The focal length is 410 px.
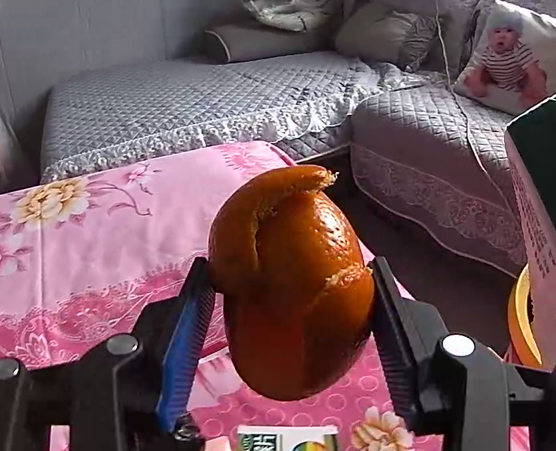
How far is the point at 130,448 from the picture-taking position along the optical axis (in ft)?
0.189

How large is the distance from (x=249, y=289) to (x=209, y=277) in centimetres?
1.5

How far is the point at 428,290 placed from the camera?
1118 mm

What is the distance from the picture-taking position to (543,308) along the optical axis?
195 mm

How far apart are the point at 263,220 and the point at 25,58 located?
6.317 ft

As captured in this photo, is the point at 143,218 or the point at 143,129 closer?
the point at 143,218

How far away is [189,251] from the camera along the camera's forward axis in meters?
0.452

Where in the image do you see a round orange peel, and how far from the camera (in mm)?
(289, 289), 98 mm

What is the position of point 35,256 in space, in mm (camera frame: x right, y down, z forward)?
(-303, 49, 449)

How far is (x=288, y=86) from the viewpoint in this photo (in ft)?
4.494

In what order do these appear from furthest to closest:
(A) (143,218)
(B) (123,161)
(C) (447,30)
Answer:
(C) (447,30) → (B) (123,161) → (A) (143,218)

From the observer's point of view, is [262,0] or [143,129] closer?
[143,129]

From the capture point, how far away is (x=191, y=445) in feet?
0.704

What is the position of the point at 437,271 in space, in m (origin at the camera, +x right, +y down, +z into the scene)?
(0.476, 0.149, 1.162)

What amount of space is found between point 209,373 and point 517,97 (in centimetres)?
121.5

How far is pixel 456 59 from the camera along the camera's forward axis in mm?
1409

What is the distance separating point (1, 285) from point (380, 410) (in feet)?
1.386

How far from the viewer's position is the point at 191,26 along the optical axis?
1807 millimetres
